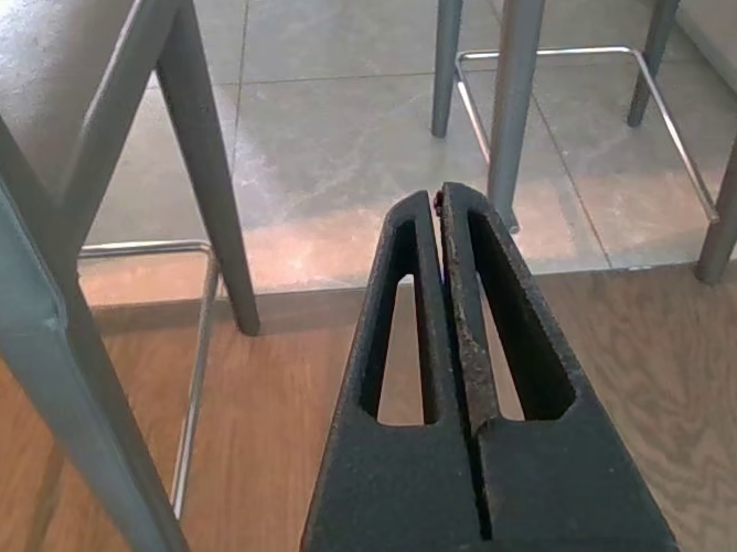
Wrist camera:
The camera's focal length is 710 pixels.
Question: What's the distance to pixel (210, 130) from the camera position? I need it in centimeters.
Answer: 77 centimeters.

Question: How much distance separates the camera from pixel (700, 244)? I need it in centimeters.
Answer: 118 centimeters.

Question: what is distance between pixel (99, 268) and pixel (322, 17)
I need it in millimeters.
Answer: 914 millimeters.

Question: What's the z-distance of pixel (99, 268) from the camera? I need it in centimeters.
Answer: 117 centimeters.

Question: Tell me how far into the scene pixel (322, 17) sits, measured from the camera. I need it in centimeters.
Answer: 174 centimeters.

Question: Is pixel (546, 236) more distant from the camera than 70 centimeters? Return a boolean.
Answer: True

